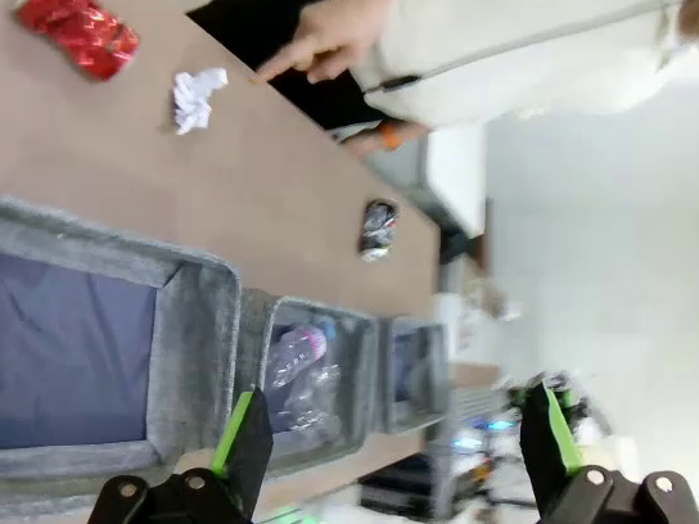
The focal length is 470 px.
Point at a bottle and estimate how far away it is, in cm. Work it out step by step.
Position in the image: (302, 346)
Edge pixels: (280, 339), (304, 369)
Size in pixels = √((304 - 280)² + (369 - 339)²) = 38 px
Real size ≈ 5.1 cm
Depth = focal length · real size / size in pixels = 470 · 5.1 / 38 = 63.1 cm
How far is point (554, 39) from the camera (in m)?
0.56
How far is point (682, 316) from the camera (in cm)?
302.8
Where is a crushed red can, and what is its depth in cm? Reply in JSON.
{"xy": [59, 7], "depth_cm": 27.3}
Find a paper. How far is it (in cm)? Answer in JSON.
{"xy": [193, 90], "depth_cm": 45.5}
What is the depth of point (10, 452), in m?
0.29
